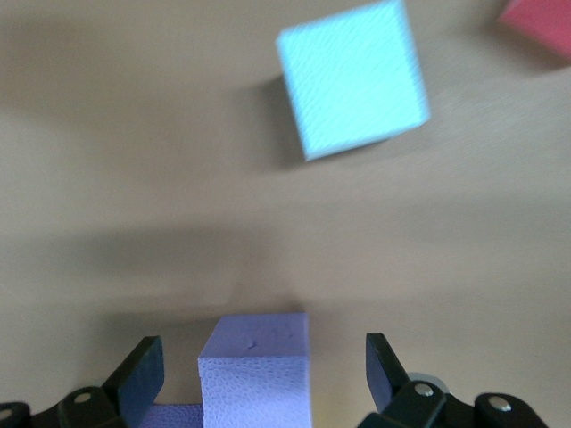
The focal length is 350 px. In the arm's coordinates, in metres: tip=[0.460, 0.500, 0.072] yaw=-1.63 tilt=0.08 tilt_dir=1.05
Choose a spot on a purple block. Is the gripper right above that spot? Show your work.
Purple block: at (256, 370)
Where the gripper would land: (278, 293)
Offset right in the image ≈ -0.008 m
Offset up in the image ≈ -0.023 m
Image right, in the arm's axes = (cos(yaw), sin(yaw)) = (cos(-1.63), sin(-1.63)) = (-0.059, -0.998)
Image up, in the arm's axes = (-sin(yaw), cos(yaw)) = (0.998, -0.059)
Move = offset right × image right + offset up × image up = -0.008 × (-0.059, -0.998) + (-0.023) × (0.998, -0.059) = (-0.022, 0.009) m
Goal = tip + move = (0.460, 0.500) + (-0.022, 0.009) = (0.438, 0.509) m
Length of the move = √((-0.022)² + 0.009²) = 0.024 m
Lined up (within 0.02 m)? 0.024 ≥ 0.02, so no
